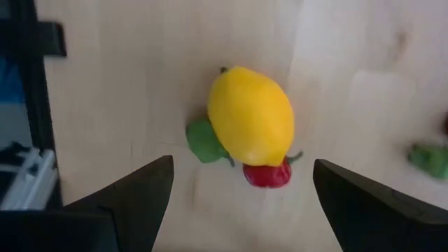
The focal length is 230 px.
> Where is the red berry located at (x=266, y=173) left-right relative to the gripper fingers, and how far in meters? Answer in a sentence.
Measured left/right from the fingertips, the red berry located at (x=266, y=173) sits 0.020 m right.
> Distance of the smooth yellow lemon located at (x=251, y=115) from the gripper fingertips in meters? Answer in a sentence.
From the end effector fingertips to the smooth yellow lemon located at (x=251, y=115) it is 0.033 m.
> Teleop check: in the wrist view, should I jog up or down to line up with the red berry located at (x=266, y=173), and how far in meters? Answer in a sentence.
To line the gripper up with the red berry located at (x=266, y=173) in its own frame, it must move 0.035 m down.
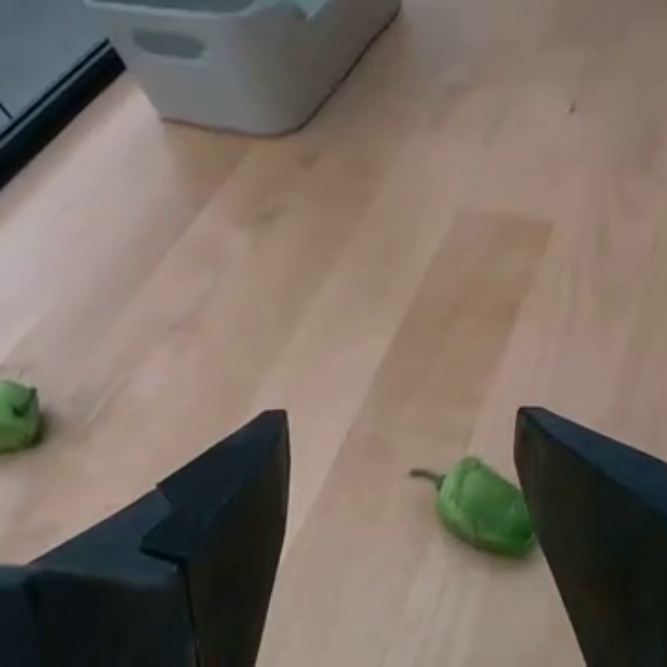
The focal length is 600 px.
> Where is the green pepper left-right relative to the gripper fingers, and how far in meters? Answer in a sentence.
Measured left/right from the fingertips, the green pepper sits 0.036 m right.
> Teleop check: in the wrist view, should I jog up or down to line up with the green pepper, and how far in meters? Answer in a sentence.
To line the gripper up with the green pepper in its own frame, it must move 0.065 m down.
